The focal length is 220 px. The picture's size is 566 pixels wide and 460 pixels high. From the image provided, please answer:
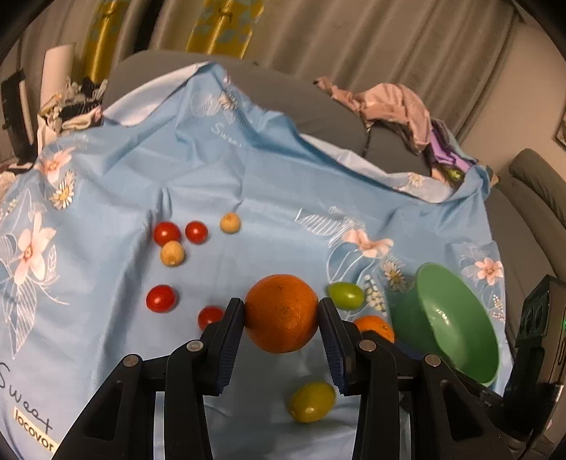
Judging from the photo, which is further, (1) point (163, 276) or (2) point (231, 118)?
(2) point (231, 118)

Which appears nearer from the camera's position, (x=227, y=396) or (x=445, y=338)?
(x=227, y=396)

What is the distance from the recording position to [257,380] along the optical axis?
0.541 feet

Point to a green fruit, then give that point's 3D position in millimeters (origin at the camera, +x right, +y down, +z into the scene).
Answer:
(346, 295), at (74, 76, 249)

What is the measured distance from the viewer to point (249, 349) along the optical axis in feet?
0.609

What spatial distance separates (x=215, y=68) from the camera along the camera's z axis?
41.1cm

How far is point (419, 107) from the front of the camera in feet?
1.667

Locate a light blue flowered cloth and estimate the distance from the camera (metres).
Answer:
(248,170), 0.414 metres

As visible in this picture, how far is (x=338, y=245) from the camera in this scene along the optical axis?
1.056 feet

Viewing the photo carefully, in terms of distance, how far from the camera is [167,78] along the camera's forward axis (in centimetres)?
38.6

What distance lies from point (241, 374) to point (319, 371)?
7.9cm

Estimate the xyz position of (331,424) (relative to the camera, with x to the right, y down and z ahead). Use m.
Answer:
(0.040, 0.158, 0.130)

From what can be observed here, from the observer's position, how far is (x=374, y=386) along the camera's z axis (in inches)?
2.04

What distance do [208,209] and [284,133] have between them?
12.58 inches

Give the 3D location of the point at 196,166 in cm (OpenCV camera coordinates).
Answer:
(-14.9, -11.3, 35.9)

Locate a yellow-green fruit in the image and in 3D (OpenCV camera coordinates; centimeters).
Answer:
(311, 401), at (2.3, 13.4, 13.8)

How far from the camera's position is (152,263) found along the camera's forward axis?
209 millimetres

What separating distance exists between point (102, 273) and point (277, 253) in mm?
215

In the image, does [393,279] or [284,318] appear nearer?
[284,318]

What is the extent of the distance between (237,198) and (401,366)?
0.269 m
